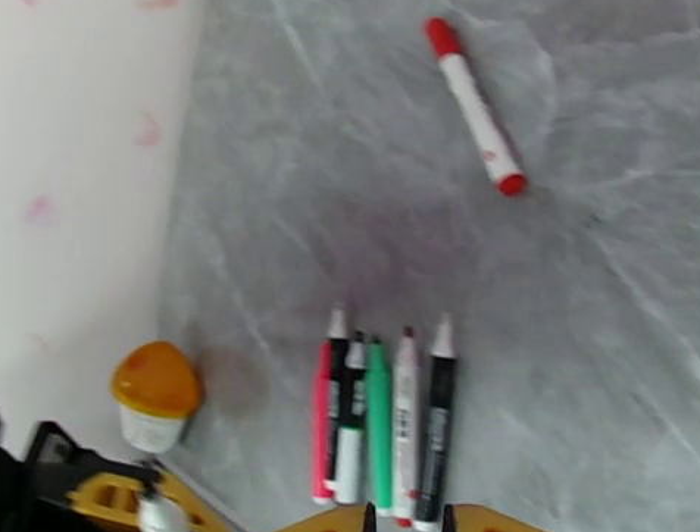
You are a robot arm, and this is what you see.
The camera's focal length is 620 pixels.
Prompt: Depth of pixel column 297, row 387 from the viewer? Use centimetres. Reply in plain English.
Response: The estimated depth of pixel column 297, row 387 from the camera is 50.4cm.

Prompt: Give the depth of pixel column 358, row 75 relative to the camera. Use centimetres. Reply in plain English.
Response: The camera is separated from pixel column 358, row 75 by 48.5cm.

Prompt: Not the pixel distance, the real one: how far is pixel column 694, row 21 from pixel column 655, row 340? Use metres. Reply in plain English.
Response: The direct distance between pixel column 694, row 21 and pixel column 655, row 340 works out to 0.164m.

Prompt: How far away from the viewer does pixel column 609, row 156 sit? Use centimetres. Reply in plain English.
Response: From the viewpoint of this photo, pixel column 609, row 156 is 30.3cm away.

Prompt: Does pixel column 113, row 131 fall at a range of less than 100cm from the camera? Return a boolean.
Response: true

